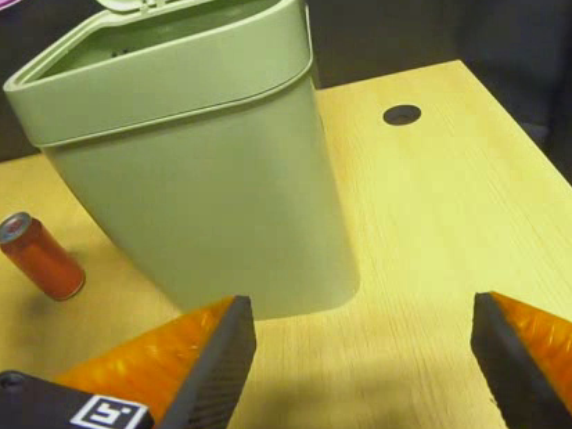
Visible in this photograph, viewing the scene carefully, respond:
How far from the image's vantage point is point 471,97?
583 millimetres

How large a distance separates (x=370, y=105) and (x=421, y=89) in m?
0.089

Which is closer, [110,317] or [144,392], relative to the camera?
[144,392]

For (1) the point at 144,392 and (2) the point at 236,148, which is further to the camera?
(2) the point at 236,148

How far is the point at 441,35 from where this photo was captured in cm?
58.3

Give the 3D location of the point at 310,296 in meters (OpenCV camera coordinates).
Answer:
(0.019, 0.081, 0.380)

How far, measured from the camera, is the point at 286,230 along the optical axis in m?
0.312

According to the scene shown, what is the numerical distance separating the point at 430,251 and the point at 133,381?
36.0 centimetres

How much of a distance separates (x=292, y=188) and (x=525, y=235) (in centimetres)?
25.2

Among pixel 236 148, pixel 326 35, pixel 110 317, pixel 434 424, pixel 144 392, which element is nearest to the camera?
pixel 144 392

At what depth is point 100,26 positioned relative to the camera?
348mm

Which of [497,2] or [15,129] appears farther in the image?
[15,129]

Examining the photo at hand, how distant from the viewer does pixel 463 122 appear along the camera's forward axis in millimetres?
547

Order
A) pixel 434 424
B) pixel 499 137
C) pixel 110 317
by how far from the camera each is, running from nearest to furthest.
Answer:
pixel 434 424 → pixel 110 317 → pixel 499 137

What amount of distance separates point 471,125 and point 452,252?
0.768 feet

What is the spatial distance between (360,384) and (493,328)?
245 mm

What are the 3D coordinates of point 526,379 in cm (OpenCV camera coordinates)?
(5.6, 5.1, 9.3)

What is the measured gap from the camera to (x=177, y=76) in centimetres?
21.5

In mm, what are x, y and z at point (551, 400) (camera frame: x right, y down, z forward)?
(56, 53, 81)

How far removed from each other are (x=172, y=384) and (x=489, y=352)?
0.305ft

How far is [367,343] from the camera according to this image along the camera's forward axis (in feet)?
1.189

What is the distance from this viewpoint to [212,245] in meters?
0.323

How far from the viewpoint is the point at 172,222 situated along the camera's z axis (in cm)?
30.4
